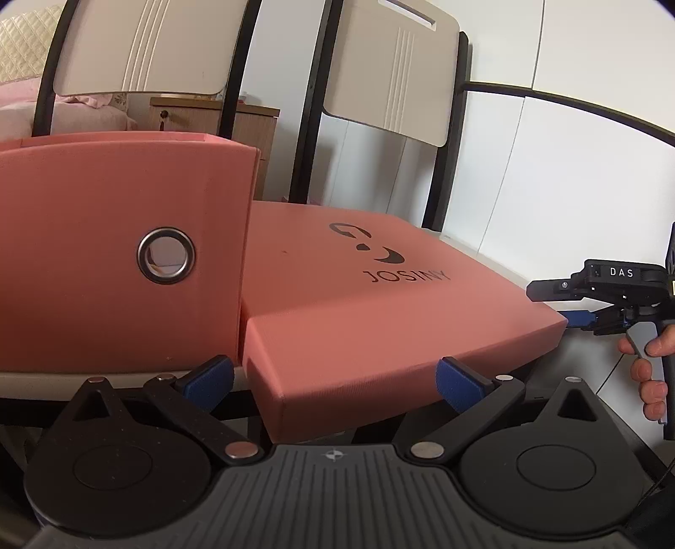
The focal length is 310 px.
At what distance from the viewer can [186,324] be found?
16.2 cm

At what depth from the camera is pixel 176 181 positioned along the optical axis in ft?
0.416

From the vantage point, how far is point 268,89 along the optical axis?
3.780ft

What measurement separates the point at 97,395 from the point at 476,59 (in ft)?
2.690

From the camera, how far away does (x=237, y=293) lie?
0.553 ft

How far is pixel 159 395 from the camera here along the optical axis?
0.263ft

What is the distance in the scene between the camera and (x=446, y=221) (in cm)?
66.8

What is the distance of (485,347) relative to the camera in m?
0.183

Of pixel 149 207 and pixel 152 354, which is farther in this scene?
pixel 152 354

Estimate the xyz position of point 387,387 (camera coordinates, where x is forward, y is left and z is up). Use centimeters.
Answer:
(14.8, -2.6, -5.1)

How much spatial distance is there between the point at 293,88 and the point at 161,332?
4.475ft

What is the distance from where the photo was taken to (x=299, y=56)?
1.128 meters

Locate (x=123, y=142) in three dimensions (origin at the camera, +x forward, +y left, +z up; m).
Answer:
(0.106, 0.093, 0.062)

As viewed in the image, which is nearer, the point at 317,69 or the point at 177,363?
the point at 177,363

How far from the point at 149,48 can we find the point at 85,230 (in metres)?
0.410

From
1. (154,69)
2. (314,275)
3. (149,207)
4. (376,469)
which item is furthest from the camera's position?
(154,69)

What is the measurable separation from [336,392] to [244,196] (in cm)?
10.2

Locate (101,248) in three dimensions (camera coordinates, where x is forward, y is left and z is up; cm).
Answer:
(12.2, 11.2, 1.6)

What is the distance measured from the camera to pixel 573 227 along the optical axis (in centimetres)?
40.8

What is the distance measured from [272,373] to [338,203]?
40.65 inches

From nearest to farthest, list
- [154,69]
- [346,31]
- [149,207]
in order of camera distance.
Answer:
[149,207]
[154,69]
[346,31]

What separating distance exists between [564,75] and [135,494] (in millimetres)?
704

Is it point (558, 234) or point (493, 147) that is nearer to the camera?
point (558, 234)
